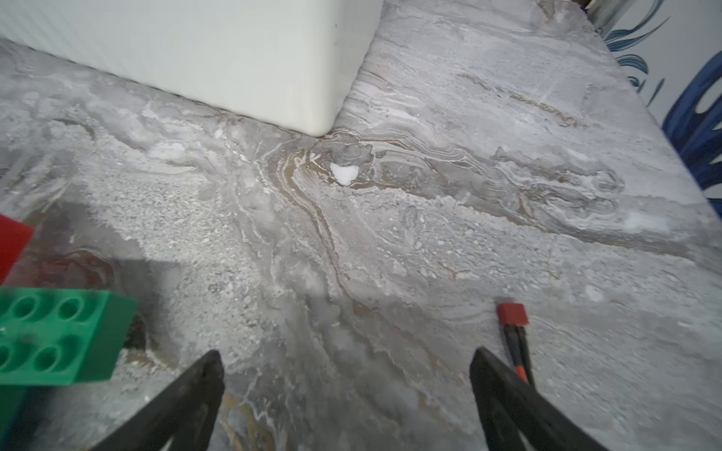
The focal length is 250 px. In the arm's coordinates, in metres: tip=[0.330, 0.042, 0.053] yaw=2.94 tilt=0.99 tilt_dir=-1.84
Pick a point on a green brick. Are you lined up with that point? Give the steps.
Green brick: at (59, 336)
Going straight down, the gripper lands at: (343, 368)
Offset right in the picture: about -0.117 m
Offset up in the picture: about 0.009 m
Picture right, in the arm's axes = (cos(yaw), sin(yaw)) = (cos(2.94), sin(2.94)) = (-0.980, 0.200)
Picture up, in the arm's axes = (-sin(yaw), cos(yaw)) = (-0.200, -0.980)
Move = offset right * picture right + offset up * picture up = -0.117 * (-0.980, 0.200) + 0.009 * (-0.200, -0.980) = (0.113, -0.032) m
Target = tip + move = (0.330, 0.042) + (0.113, -0.032) = (0.443, 0.010) m
Distance to move = sqrt(0.113^2 + (-0.032)^2) = 0.117 m
Lined up (within 0.02 m)? 0.117 >= 0.02, so no
